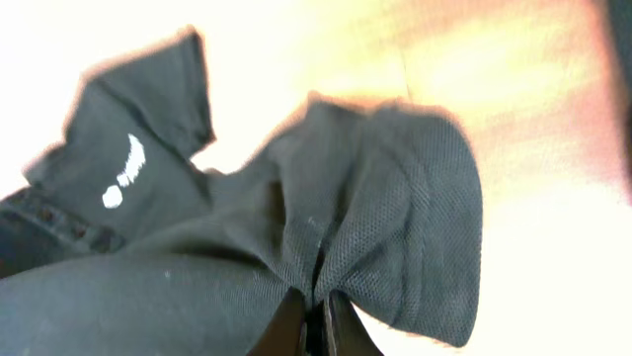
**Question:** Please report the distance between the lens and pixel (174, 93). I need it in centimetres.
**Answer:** 39.3 centimetres

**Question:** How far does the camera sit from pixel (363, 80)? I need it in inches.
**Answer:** 13.2 inches

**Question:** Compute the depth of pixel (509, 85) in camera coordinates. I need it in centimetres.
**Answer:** 29.8 centimetres

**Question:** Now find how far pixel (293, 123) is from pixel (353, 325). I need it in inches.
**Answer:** 12.0 inches

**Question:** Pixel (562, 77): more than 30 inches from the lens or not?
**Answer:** no

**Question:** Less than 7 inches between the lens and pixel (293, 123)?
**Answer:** no

